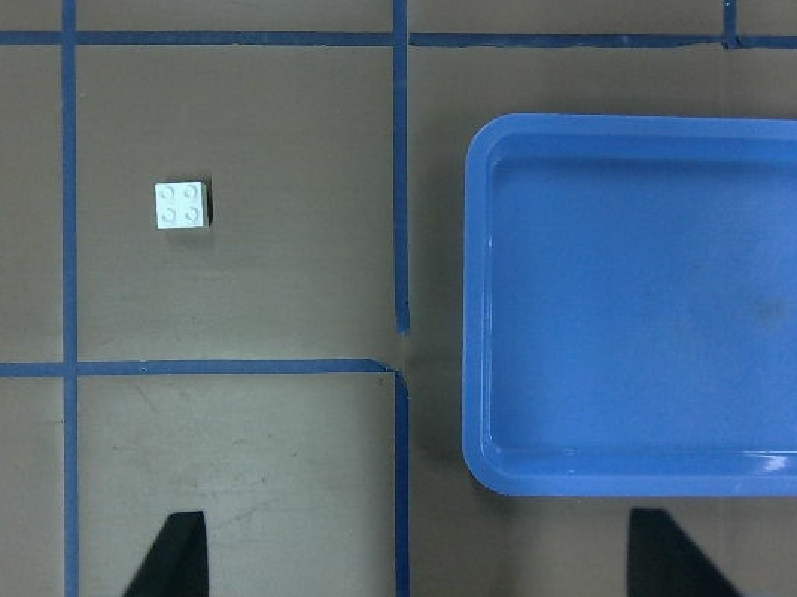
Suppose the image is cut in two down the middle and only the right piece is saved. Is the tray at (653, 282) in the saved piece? Yes.
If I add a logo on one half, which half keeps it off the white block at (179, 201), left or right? Right.
